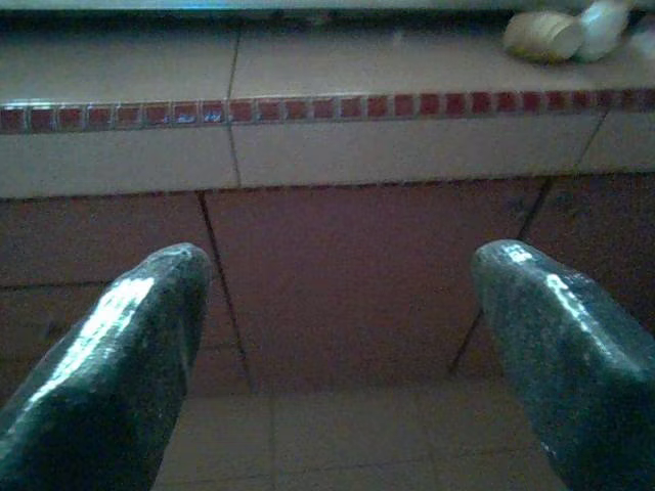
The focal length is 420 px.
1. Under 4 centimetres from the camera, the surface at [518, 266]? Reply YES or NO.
NO
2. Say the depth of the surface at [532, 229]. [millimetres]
440 millimetres
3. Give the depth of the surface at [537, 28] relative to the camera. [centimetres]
33.3 centimetres
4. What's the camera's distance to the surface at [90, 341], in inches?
2.4 inches
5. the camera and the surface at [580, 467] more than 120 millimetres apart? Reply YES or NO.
NO
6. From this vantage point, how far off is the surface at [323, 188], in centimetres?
38.5 centimetres
